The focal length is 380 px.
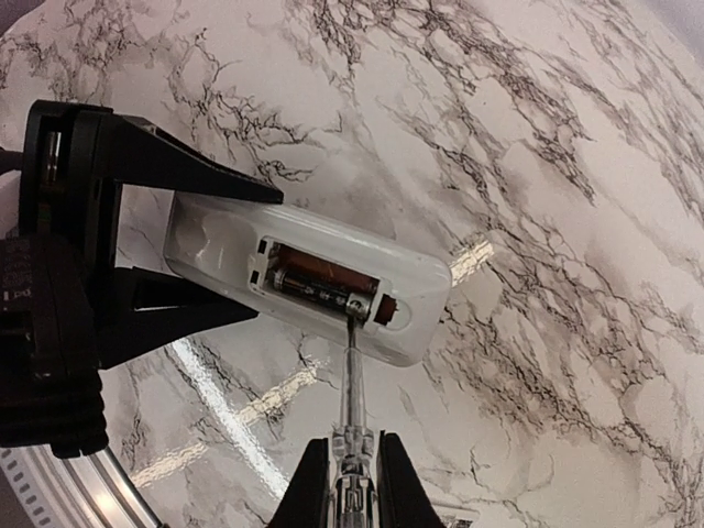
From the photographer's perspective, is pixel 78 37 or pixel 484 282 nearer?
pixel 484 282

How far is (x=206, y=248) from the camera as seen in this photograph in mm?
158

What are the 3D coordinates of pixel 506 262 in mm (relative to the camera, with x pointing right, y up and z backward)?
(105, -1, -229)

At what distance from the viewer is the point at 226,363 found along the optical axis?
21.6cm

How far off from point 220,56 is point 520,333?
29.6 centimetres

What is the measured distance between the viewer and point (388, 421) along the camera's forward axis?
21.1 cm

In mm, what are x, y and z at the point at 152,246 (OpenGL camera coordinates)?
(-126, 9, -229)

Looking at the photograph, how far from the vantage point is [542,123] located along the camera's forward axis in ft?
0.815

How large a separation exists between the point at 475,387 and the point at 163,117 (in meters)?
0.286

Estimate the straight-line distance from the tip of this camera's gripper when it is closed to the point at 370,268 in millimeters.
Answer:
69

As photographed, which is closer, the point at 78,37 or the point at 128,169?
the point at 128,169

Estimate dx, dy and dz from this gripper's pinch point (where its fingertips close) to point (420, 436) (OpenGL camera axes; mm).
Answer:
(44, -54, -115)

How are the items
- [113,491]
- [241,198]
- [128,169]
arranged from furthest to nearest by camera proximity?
[113,491]
[241,198]
[128,169]

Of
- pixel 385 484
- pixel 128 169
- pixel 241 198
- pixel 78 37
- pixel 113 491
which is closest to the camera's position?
pixel 385 484

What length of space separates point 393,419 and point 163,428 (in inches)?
5.71

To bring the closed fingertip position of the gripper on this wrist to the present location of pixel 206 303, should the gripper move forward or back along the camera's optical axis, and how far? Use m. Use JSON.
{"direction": "forward", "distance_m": 0.063}

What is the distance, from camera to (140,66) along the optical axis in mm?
257

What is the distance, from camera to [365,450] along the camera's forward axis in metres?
0.093

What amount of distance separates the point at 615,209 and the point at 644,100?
0.453 ft

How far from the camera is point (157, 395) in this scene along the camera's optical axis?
8.32 inches

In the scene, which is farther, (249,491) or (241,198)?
(249,491)

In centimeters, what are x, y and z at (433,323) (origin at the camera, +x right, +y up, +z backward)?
(3.5, -2.4, -14.2)

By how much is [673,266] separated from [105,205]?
38.8 cm

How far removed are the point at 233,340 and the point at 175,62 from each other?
223mm

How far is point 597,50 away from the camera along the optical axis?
26.7 cm

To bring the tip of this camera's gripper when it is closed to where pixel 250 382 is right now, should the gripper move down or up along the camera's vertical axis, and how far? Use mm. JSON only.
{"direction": "down", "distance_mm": 21}

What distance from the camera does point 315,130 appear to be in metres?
0.244
